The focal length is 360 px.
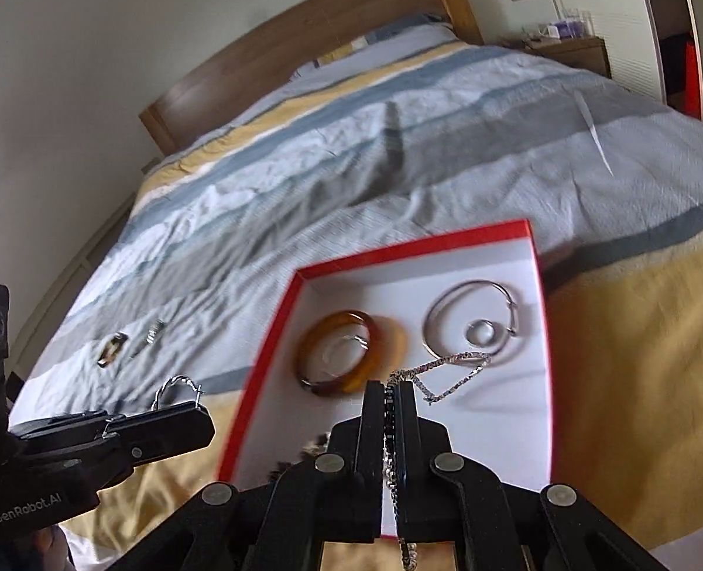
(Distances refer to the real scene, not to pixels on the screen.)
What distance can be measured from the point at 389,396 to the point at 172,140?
7.294ft

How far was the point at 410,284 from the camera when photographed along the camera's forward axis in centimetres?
29.2

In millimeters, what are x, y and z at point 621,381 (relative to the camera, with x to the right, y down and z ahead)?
(143, 51, 148)

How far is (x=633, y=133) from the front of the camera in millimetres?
277

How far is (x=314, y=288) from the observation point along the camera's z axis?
1.091 feet

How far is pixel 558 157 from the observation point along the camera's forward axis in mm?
309

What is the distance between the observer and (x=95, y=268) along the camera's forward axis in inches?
67.66

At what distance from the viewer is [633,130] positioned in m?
0.280

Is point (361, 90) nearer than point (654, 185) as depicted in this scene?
No

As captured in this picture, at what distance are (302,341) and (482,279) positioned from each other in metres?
0.152

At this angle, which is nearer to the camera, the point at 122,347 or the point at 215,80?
the point at 122,347

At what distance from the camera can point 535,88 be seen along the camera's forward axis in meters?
0.464

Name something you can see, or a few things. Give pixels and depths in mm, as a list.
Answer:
- red box (262, 361): 270 mm

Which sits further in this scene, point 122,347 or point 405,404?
point 122,347

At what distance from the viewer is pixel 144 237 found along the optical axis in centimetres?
107.8

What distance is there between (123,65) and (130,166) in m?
0.684

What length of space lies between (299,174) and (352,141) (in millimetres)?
119

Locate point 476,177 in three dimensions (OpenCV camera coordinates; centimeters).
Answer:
(12.9, -11.5, 35.1)
